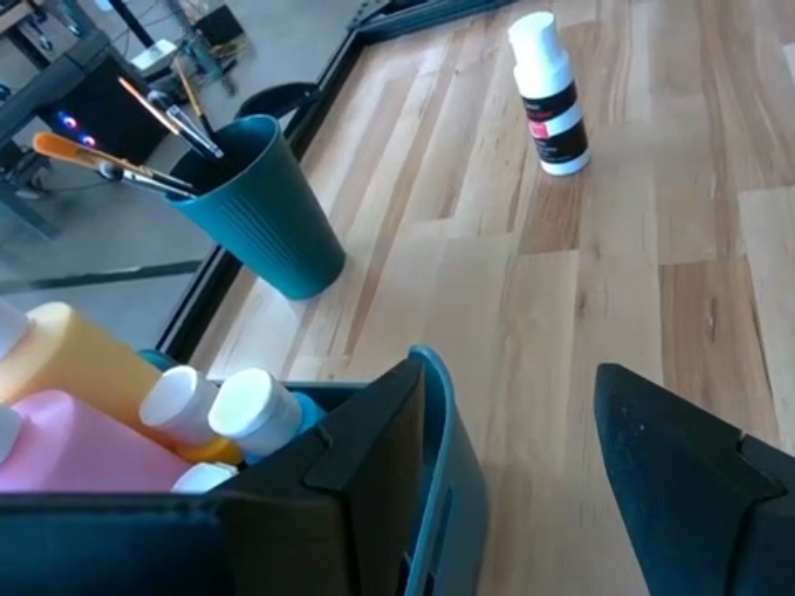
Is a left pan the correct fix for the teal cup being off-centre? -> yes
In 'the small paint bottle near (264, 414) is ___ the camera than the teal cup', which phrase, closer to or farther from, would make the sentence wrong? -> farther from
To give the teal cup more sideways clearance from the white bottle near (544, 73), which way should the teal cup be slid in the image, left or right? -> left
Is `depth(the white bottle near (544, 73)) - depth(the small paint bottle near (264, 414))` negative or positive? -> positive
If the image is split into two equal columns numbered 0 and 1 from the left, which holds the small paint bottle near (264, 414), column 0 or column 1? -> column 0
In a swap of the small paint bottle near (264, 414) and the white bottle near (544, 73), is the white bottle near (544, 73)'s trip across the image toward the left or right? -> left
